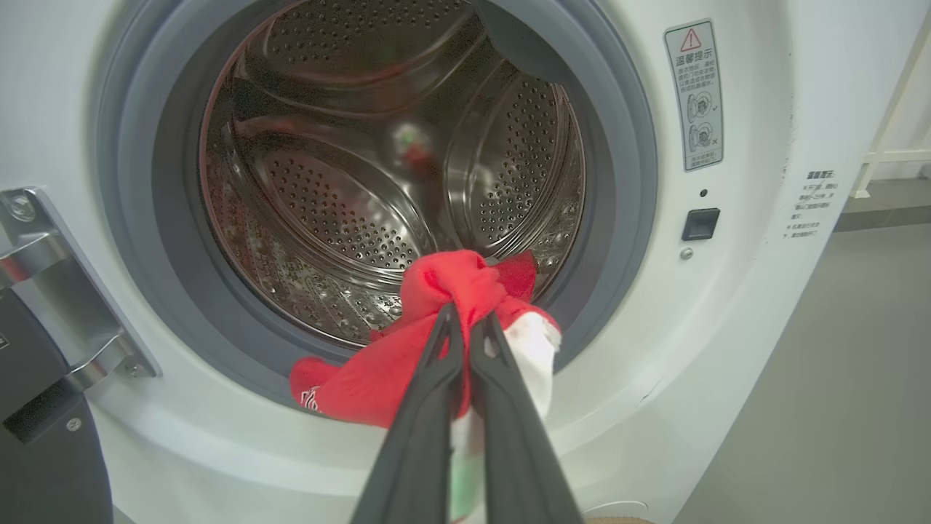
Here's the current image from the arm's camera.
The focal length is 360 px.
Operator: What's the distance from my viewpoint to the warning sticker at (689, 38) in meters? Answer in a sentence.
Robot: I'd estimate 0.183 meters.
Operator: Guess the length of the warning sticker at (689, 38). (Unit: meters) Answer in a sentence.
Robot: I'd guess 0.082 meters.
